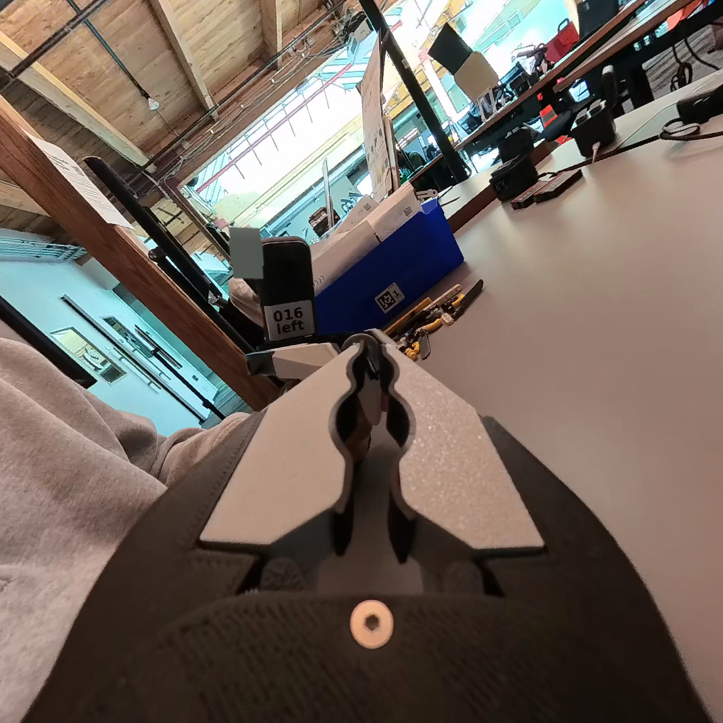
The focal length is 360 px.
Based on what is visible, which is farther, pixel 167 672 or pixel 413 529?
pixel 413 529

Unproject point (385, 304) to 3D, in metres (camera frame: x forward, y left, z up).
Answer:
(0.560, -0.040, 0.086)

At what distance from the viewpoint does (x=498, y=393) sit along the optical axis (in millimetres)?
253

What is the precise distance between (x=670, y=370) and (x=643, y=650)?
18.0 centimetres

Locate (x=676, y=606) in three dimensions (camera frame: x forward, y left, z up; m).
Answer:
(0.108, -0.102, -0.080)

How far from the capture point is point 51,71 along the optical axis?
11.084ft

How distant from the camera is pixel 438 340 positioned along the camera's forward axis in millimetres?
395

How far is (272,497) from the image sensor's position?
7.2 cm

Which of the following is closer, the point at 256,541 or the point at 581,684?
the point at 581,684

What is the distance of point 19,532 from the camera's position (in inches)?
8.26

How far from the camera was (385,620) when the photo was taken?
5.0 centimetres

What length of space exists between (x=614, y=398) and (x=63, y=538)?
33.8 centimetres

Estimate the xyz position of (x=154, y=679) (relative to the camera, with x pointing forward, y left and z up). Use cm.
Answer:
(4.4, 2.6, -4.0)

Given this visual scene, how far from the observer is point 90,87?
383.5cm

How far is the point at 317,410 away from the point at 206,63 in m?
6.275

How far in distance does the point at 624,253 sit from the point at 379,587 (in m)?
0.311

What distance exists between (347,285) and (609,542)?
500 millimetres

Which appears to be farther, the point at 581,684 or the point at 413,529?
the point at 413,529

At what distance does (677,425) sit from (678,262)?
148 millimetres

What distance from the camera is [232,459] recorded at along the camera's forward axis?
0.081 metres

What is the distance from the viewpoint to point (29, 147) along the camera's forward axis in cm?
156.2
